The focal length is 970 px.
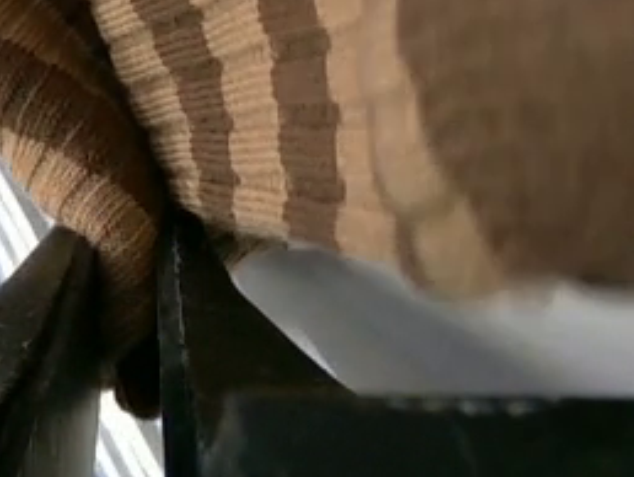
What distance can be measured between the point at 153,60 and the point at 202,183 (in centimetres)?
1.7

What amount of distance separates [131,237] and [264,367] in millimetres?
45

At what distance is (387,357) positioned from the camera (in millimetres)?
131

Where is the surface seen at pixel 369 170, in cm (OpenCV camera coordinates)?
(0.5, -0.7, 9.3)

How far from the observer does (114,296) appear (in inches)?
4.96

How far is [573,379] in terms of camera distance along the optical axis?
102mm

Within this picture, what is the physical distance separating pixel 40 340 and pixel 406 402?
0.060 metres

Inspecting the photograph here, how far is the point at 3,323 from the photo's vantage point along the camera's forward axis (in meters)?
0.092

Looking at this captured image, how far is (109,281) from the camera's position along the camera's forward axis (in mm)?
125

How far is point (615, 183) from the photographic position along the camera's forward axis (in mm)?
70

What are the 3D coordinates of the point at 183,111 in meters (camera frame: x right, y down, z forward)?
(-0.016, -0.015, 0.117)

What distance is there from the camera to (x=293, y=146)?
103 millimetres

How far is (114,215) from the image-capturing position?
0.404 ft

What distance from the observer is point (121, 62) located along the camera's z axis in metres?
0.121

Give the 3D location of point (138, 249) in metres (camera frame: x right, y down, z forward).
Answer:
(-0.023, 0.001, 0.125)
